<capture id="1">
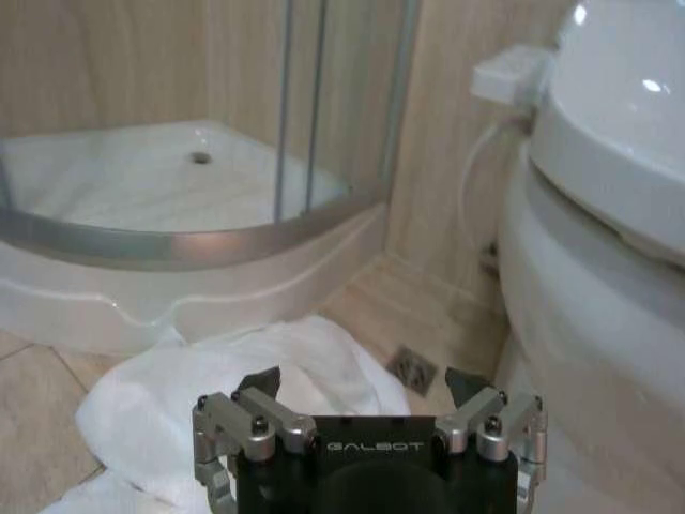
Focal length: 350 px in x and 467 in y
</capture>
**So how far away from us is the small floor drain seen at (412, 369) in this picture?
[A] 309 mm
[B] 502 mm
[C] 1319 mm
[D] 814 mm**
D

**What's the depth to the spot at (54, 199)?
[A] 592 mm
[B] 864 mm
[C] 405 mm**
B

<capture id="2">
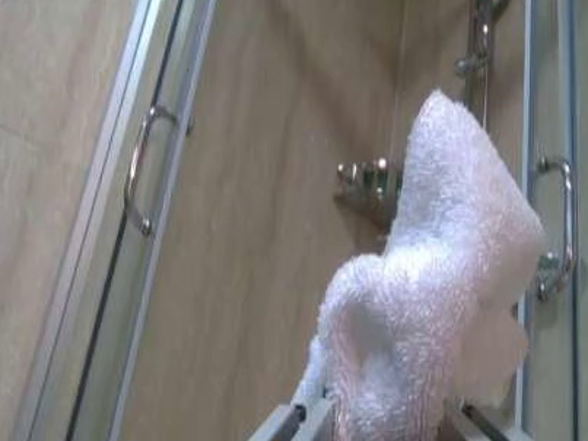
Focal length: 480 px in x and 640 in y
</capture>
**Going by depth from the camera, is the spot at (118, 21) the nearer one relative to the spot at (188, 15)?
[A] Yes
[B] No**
B

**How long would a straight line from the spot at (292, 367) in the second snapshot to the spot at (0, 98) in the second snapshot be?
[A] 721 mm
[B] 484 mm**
A

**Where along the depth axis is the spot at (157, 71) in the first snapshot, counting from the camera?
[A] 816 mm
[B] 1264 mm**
B

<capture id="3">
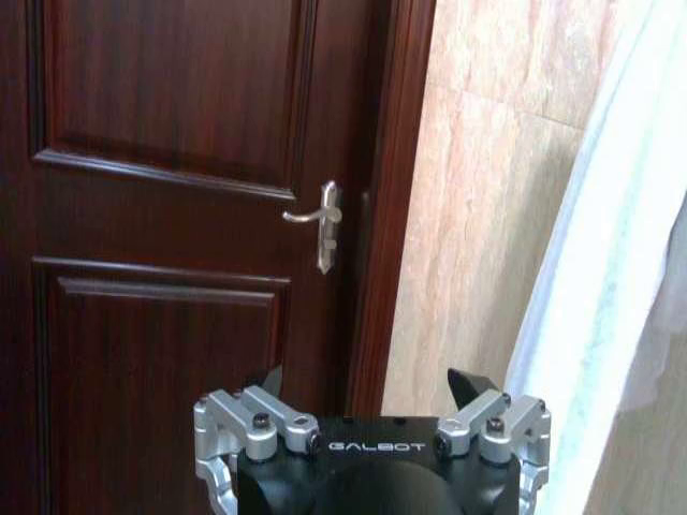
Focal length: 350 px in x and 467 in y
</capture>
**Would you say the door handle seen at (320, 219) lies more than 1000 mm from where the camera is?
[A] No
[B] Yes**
A

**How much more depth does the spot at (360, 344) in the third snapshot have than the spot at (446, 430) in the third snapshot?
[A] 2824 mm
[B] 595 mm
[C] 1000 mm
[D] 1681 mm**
B

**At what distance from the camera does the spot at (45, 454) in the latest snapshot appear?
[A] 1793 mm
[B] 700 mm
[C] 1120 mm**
B

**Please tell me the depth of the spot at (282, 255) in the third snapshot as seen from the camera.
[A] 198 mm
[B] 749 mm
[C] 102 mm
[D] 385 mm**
B

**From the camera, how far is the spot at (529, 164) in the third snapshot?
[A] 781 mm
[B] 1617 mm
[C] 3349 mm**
A

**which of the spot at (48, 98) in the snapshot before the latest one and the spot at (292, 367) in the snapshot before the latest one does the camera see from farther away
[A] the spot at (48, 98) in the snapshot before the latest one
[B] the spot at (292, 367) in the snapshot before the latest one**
B

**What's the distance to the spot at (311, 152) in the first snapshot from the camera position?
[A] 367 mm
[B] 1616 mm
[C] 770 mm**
C

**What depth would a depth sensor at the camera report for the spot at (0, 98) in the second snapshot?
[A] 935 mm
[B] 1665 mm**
A

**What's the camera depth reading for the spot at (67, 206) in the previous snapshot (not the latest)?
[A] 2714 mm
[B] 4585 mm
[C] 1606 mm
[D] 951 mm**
D

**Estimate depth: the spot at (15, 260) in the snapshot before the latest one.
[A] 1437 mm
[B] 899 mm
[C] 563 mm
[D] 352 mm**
B

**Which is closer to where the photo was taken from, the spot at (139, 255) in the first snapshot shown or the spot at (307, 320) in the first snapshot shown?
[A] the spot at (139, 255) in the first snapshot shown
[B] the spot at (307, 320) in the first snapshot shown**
A

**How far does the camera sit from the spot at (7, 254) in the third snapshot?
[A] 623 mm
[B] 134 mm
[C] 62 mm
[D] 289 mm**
A

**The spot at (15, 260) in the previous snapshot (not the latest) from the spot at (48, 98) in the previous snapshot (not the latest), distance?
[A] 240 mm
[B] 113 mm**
A

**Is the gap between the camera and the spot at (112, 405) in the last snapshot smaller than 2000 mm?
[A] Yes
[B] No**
A

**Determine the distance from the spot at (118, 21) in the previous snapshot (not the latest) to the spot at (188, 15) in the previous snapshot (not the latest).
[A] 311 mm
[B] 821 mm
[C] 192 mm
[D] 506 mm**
A

